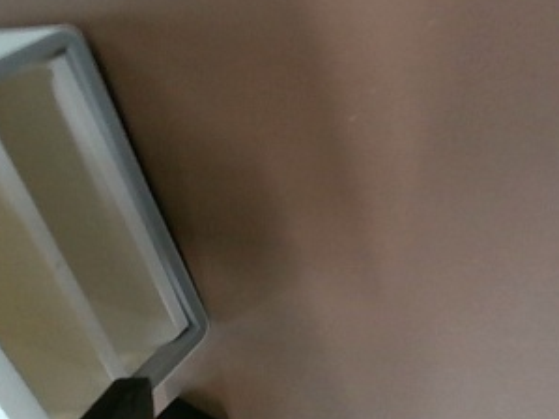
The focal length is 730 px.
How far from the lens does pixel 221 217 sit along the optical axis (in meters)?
0.551

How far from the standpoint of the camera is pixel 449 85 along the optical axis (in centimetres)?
36.0

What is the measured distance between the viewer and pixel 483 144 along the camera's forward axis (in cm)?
36.7

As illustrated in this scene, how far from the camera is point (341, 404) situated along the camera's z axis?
1.936 feet

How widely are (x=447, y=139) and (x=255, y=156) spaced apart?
150 millimetres

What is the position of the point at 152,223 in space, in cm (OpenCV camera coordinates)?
(-9.5, 1.0, 58.8)

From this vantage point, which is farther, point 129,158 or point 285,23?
point 129,158

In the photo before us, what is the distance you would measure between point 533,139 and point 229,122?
0.213m

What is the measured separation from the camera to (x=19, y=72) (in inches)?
19.77

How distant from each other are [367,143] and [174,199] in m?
0.205

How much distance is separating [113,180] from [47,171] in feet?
0.167

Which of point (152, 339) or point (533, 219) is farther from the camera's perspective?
point (152, 339)

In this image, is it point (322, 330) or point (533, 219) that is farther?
point (322, 330)

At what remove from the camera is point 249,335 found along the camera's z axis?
61.7 centimetres

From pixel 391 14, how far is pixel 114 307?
0.401m

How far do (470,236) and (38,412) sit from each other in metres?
0.232

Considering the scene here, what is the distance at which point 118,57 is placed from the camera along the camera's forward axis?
52.2 centimetres

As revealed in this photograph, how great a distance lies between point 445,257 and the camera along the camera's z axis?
16.86 inches

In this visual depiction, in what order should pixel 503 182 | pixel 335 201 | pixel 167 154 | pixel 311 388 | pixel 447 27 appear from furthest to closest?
pixel 311 388 > pixel 167 154 > pixel 335 201 > pixel 503 182 > pixel 447 27

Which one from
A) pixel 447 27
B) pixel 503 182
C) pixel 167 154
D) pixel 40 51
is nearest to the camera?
pixel 447 27

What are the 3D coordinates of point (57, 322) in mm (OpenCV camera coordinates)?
(-161, 82, 583)

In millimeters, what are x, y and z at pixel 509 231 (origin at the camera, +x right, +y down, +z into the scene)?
(126, 12, 387)

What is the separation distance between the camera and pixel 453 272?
431 mm
